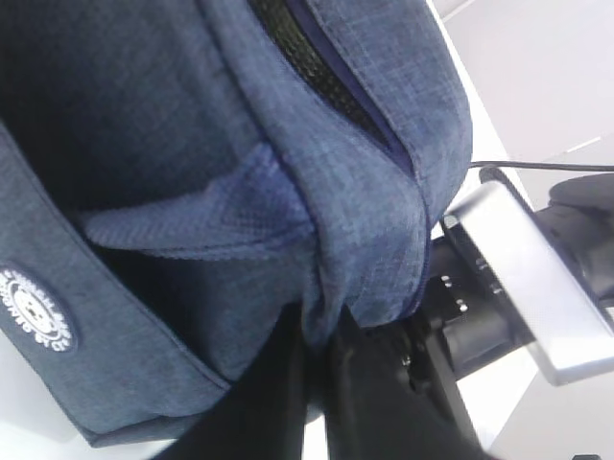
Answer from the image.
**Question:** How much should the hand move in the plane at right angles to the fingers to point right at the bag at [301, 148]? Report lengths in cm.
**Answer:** Move 0.3 cm left and 5.2 cm up to align with the bag at [301, 148].

